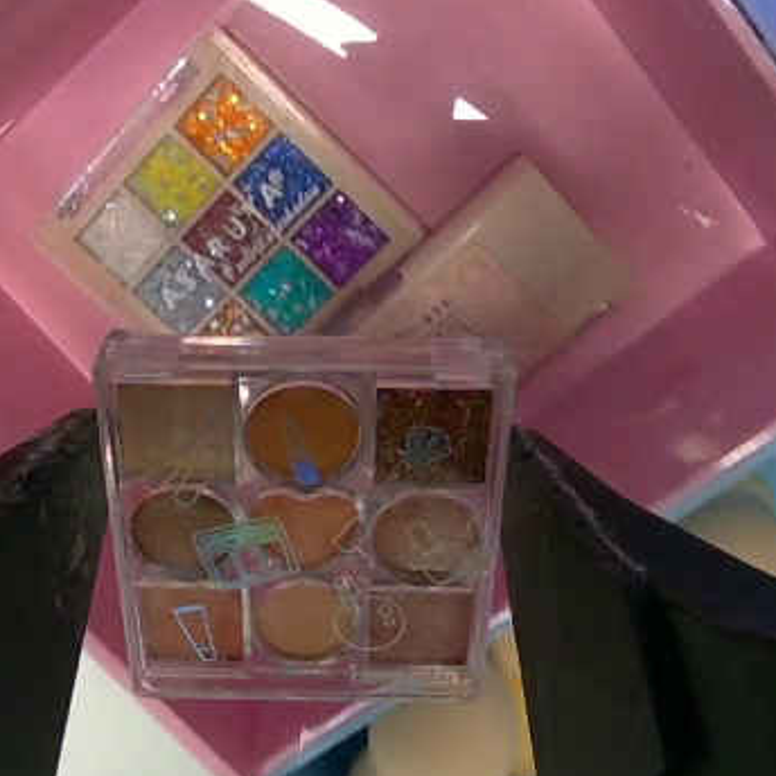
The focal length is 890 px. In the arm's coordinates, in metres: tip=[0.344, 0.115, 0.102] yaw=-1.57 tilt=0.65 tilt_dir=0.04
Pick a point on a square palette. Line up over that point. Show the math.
Square palette: pixel (307, 483)
Where the gripper would land: (304, 443)
Gap right in the picture ~ 0.001 m
Gap up in the picture ~ -0.003 m
Picture right, in the arm's axes = (cos(yaw), sin(yaw)) = (cos(-1.57), sin(-1.57)) = (0.001, -1.000)
Picture up, in the arm's axes = (-sin(yaw), cos(yaw)) = (1.000, 0.001)
Move = gap right * picture right + gap up * picture up = 0.001 * (0.001, -1.000) + (-0.003) * (1.000, 0.001) = (-0.003, -0.001) m
Goal = tip + move = (0.344, 0.115) + (-0.003, -0.001) = (0.341, 0.114) m
Length of the move = sqrt((-0.003)**2 + (-0.001)**2) = 0.003 m
Lined up before the move (within 0.02 m)? 0.003 < 0.02, so yes
